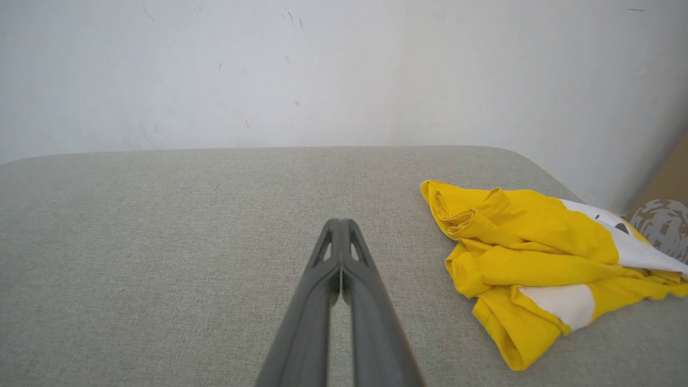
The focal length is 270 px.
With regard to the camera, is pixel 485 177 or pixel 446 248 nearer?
pixel 446 248

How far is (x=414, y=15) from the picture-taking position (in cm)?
49.4

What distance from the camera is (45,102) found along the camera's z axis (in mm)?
604

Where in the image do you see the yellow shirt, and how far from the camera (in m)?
(527, 252), 0.224 m

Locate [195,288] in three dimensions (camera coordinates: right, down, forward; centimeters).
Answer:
(-12.6, 8.3, 22.6)

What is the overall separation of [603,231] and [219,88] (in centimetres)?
67.5

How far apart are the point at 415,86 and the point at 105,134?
76.6 cm

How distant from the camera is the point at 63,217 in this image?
0.31m

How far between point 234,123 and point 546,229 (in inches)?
24.40

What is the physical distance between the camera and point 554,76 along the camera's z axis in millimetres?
545

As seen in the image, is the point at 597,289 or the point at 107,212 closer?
the point at 597,289

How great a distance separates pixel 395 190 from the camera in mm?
342

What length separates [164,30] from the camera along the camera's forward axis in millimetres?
518

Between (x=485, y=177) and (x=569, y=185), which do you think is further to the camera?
(x=569, y=185)

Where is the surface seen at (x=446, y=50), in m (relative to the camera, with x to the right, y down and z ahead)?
(0.211, -0.284, 0.527)

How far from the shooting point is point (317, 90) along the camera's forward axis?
57.8 cm

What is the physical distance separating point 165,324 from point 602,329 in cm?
34.5

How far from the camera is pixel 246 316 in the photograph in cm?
20.9
